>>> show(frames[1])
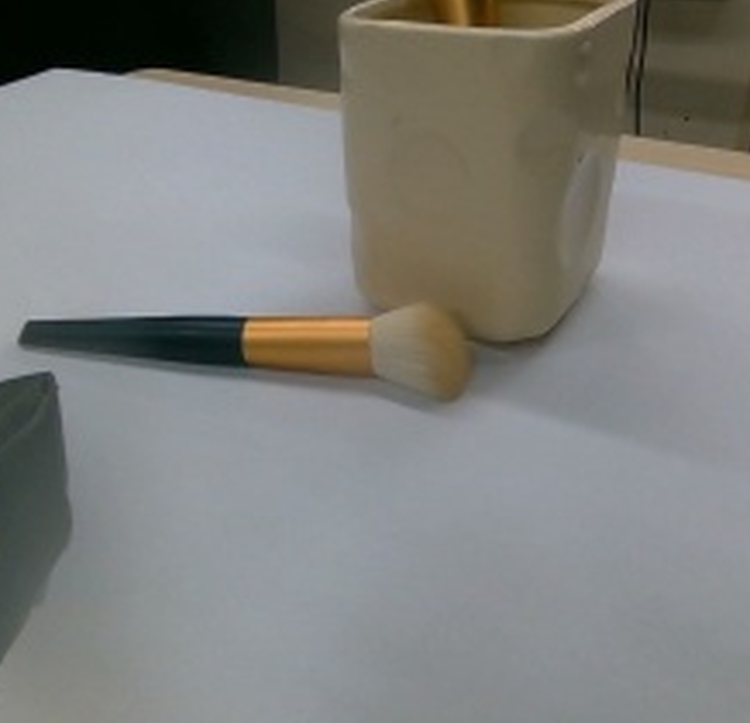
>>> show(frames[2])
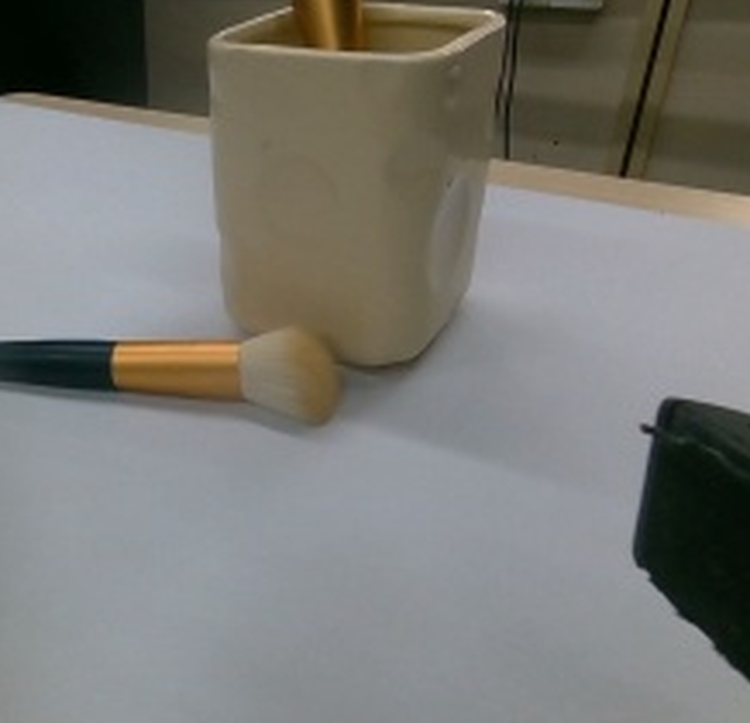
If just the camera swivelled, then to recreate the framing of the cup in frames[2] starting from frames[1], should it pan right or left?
Right.
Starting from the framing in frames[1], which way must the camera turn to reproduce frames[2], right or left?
Right.
